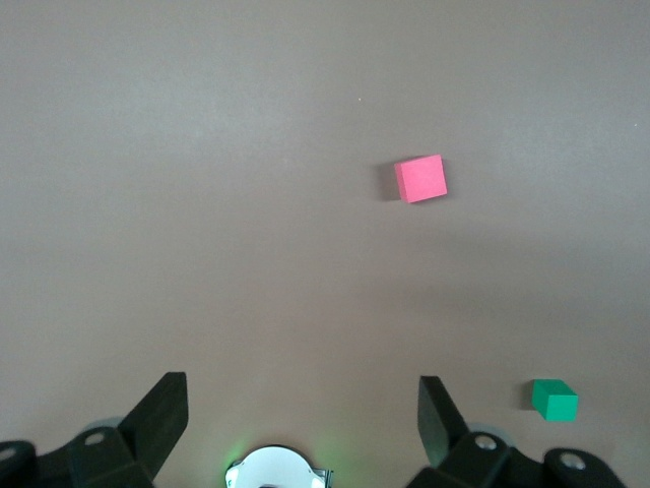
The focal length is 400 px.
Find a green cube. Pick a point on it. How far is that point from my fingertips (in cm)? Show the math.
Where the fingertips would meet: pixel (303, 397), depth ≈ 16.4 cm
Green cube: pixel (554, 399), depth ≈ 65.4 cm
Forward = object depth − fingertip depth = 65.4 − 16.4 = 49.0 cm
Right of the fingertips ≈ 38.9 cm
Down from the fingertips ≈ 19.0 cm
Straight-line distance = √(forward² + right² + down²) = √(49.0² + 38.9² + 19.0²) = 65.4 cm
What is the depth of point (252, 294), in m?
0.680
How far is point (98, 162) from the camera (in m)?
0.639
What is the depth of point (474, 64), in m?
0.597
